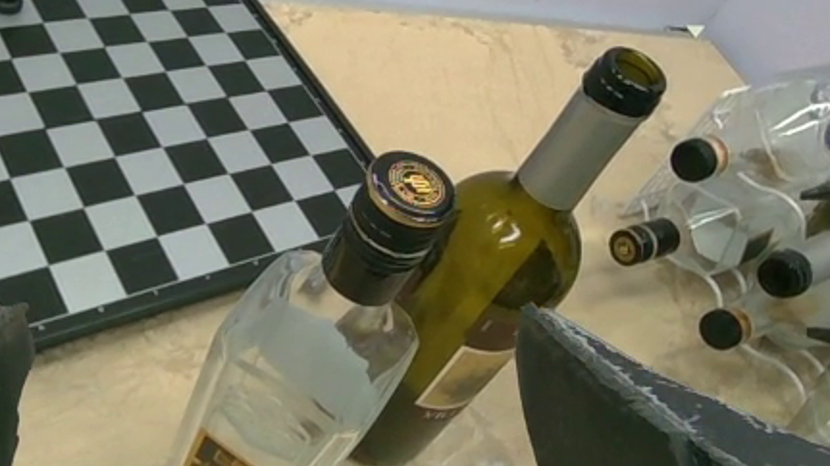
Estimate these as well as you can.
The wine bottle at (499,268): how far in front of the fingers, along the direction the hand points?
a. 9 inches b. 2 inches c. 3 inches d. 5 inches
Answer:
d.
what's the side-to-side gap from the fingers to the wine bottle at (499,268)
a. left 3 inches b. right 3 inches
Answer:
b.
